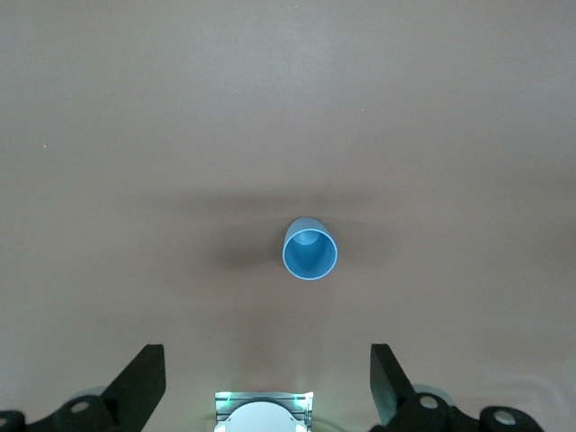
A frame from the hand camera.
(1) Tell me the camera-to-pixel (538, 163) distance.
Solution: Its depth is about 0.576 m.
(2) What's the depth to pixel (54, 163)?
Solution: The depth is 0.547 m.
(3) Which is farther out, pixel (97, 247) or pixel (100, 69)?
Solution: Pixel (97, 247).
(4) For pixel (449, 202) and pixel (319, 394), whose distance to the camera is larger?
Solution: Pixel (319, 394) is farther.
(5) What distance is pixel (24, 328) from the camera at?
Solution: Pixel (24, 328) sits about 0.639 m away.
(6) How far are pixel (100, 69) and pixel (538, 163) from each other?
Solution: Just about 0.708 m.
